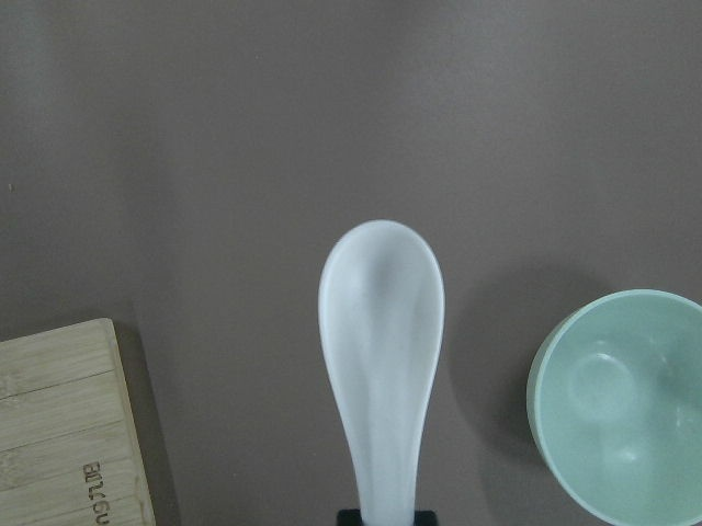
the spot at pixel (443, 332) camera depth: 341 mm
Euclidean the spot at pixel (443, 332)–the spot at pixel (464, 176): 109 mm
depth reading for the spot at pixel (249, 271): 339 mm
camera depth of the spot at pixel (464, 176): 354 mm
the spot at pixel (634, 92) distance from lens: 369 mm
est. distance the spot at pixel (160, 494) to the spot at pixel (249, 271): 150 mm
